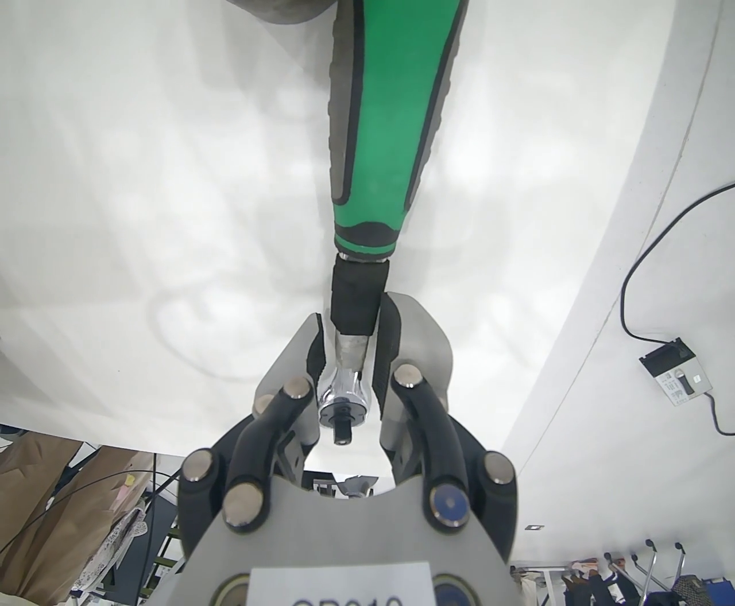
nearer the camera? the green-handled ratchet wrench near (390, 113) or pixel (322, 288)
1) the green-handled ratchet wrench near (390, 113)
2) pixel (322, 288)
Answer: 1) the green-handled ratchet wrench near (390, 113)
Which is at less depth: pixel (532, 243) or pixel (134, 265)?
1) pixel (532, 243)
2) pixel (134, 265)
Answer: 1) pixel (532, 243)
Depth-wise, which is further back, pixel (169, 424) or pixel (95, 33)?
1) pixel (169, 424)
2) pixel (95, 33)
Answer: 1) pixel (169, 424)
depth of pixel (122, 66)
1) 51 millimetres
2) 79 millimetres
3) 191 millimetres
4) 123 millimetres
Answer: 2) 79 millimetres
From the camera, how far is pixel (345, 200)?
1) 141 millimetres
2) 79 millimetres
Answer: 2) 79 millimetres
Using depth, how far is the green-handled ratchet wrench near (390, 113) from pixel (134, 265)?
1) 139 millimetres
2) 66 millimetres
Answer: 1) 139 millimetres
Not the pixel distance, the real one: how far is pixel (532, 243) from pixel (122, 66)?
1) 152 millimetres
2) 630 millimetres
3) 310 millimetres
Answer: 1) 152 millimetres
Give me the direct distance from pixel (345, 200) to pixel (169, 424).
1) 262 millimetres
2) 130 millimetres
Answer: 1) 262 millimetres
